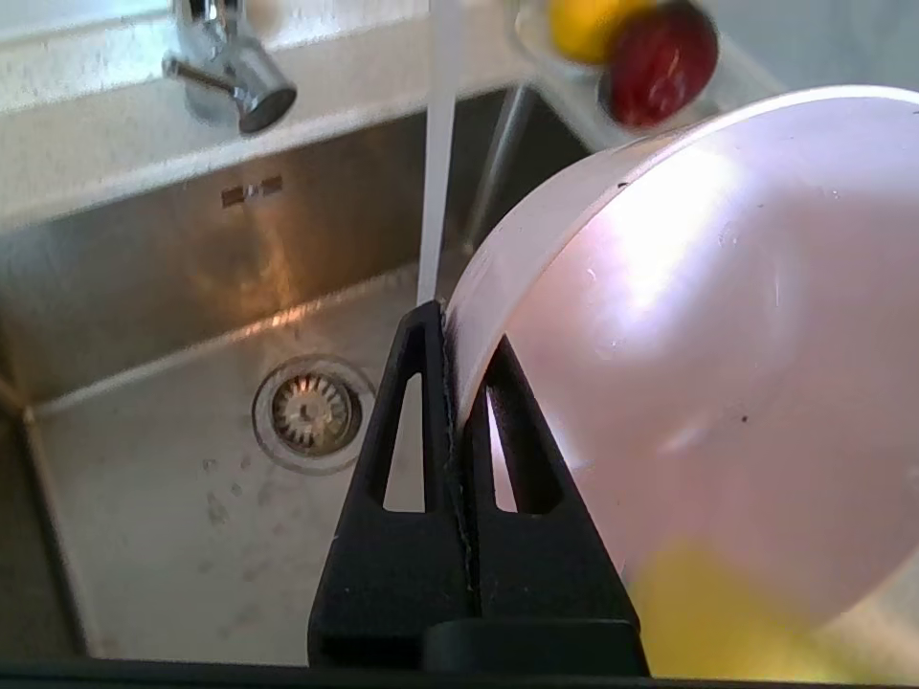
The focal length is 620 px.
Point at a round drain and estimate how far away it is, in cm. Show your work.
Position in the image: (315, 393)
Endpoints: (292, 469), (328, 357)
Apparent span = √((328 − 292)² + (469 − 357)²) = 118 px
Physical span ≈ 11.3 cm
Distance from the camera = focal length × physical span / apparent span = 620 × 11.3 / 118 = 59.4 cm
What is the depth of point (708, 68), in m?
0.46
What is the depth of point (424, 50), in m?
0.51
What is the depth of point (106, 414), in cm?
54.9
